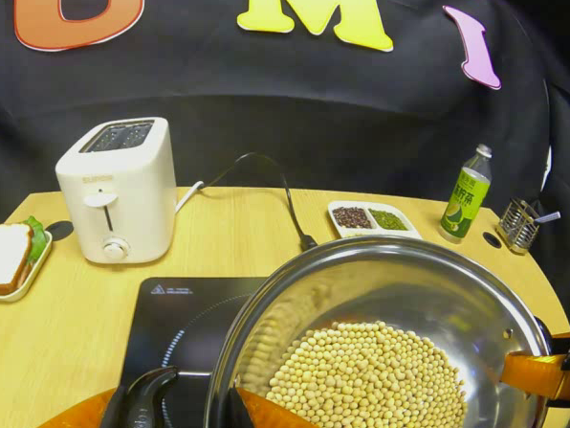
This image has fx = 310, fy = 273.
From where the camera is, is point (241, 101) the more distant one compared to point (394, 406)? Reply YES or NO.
YES
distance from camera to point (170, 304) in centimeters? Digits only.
25.9
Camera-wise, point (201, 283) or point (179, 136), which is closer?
point (201, 283)
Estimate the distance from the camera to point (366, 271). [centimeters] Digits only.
22.2
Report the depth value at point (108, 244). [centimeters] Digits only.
31.0
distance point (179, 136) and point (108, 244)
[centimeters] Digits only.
30.2
